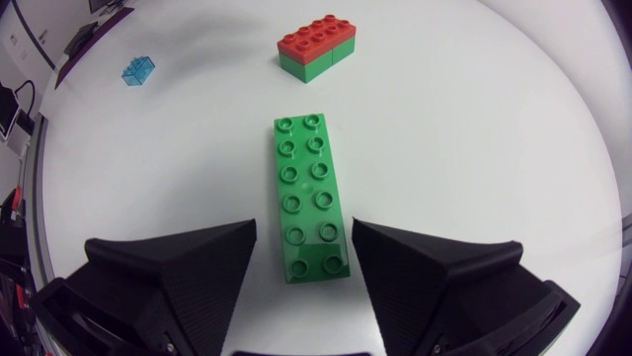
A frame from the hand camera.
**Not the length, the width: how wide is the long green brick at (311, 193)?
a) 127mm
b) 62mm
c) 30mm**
c)

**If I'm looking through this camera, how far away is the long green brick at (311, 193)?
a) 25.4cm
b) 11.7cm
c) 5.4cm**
b)

